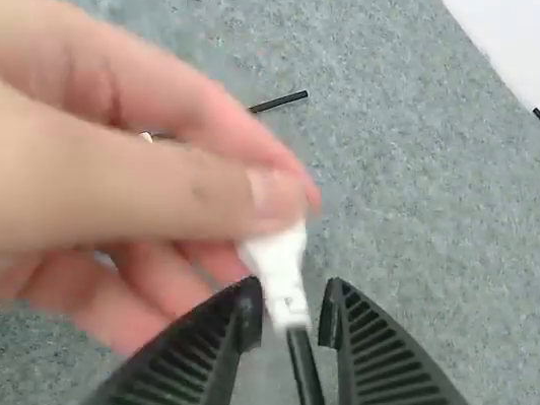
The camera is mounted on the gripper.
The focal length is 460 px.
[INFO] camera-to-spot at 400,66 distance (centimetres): 41.8
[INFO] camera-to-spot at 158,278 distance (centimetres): 14.3
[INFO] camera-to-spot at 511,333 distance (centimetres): 37.7
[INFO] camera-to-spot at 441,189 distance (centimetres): 39.5
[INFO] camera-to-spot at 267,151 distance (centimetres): 14.9
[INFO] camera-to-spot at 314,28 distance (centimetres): 39.5
